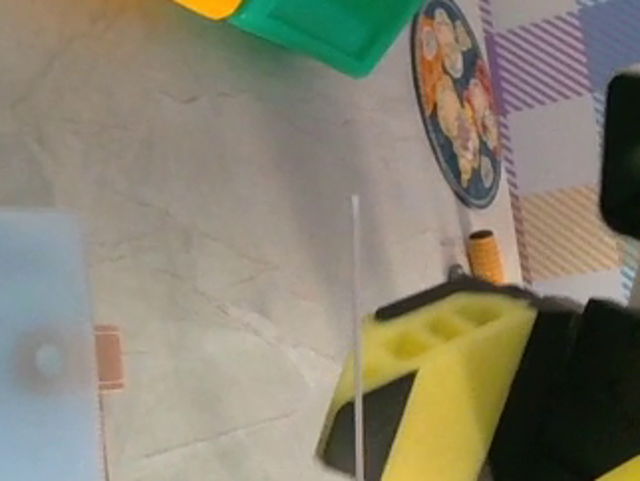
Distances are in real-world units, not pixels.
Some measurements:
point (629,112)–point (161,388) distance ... 19.6 centimeters
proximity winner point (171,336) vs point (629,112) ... point (629,112)
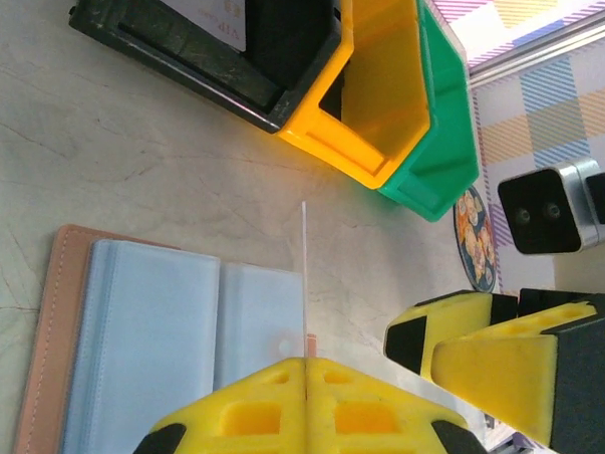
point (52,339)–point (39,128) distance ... 9.0 centimeters
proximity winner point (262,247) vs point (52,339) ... point (52,339)
